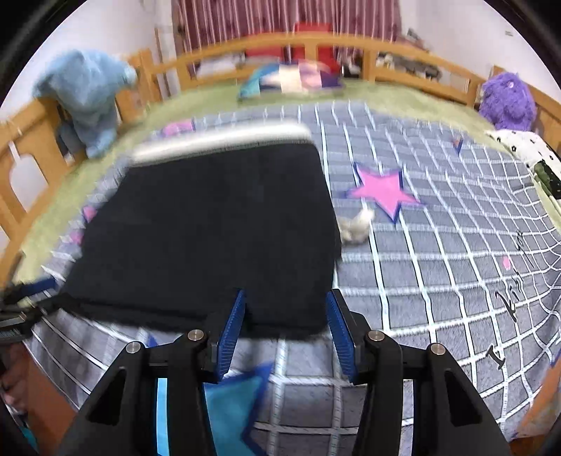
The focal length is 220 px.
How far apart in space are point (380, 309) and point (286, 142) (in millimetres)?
204

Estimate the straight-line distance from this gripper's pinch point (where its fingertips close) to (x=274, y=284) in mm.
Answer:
22

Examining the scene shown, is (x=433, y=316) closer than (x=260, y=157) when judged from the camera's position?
Yes

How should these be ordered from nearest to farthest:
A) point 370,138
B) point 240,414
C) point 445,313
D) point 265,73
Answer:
point 240,414 < point 445,313 < point 370,138 < point 265,73

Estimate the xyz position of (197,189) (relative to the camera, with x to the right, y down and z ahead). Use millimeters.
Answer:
(-93, -52, 213)

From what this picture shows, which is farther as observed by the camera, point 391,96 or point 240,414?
point 391,96

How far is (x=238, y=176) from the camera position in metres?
0.215

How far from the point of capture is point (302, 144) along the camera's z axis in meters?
0.235

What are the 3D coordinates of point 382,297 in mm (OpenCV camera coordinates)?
(84, 51, 169)

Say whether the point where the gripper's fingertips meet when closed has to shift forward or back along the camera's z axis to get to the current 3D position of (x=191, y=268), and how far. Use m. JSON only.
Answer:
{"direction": "forward", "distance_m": 0.029}

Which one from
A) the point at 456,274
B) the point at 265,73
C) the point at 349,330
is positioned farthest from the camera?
the point at 265,73

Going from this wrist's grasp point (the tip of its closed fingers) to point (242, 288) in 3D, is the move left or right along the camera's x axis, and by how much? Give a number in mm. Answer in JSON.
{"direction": "left", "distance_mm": 31}

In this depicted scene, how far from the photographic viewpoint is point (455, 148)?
32.5cm

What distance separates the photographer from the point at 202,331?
0.082 metres

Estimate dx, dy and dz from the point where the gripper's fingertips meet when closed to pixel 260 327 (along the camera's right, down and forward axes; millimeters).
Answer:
(-18, 27, 16)

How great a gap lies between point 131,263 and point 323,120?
0.457 m

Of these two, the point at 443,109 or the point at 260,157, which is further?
the point at 443,109

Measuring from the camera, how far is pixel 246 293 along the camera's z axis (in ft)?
0.482

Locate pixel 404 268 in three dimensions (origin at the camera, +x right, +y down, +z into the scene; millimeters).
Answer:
(116, 29, 185)

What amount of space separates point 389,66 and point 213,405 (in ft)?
6.376

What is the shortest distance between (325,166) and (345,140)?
0.102 m

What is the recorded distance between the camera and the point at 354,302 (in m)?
0.169

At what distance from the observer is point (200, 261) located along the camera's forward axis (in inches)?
6.38

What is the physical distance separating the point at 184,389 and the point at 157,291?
12.0 cm

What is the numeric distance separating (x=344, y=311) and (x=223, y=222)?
0.129 meters

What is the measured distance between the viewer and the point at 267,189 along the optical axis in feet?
0.654

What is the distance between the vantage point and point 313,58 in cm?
72.3
